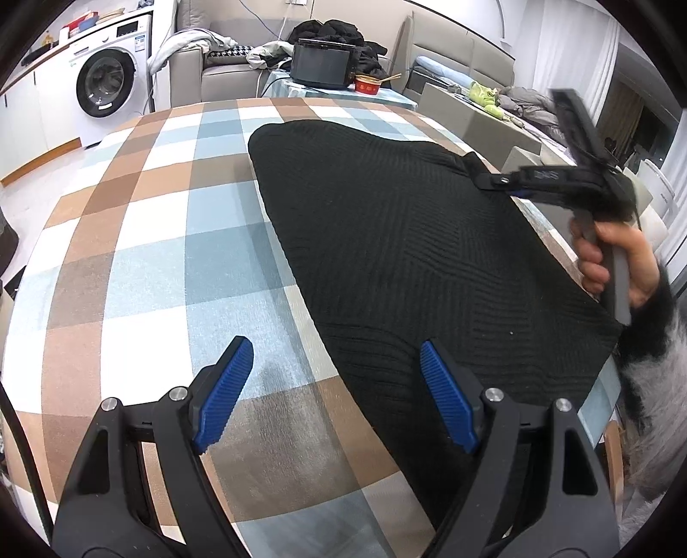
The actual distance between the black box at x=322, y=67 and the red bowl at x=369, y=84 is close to 0.216 m.
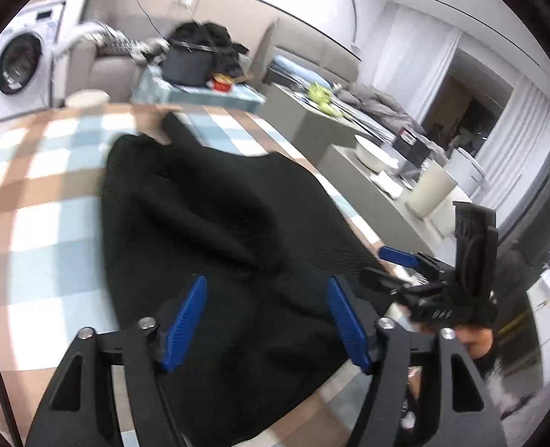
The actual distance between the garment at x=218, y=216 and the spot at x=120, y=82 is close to 1.532 m.
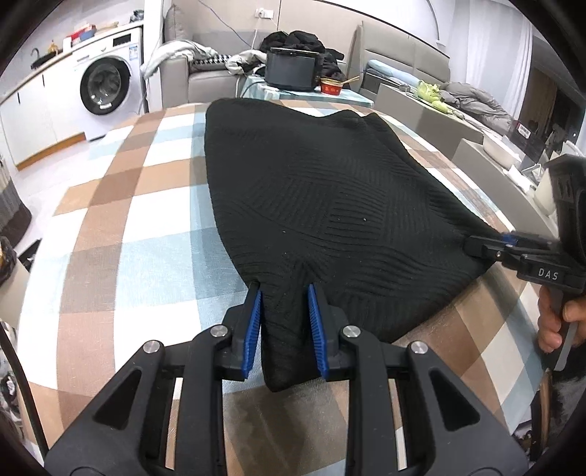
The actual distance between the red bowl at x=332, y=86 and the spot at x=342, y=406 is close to 1.185 m.
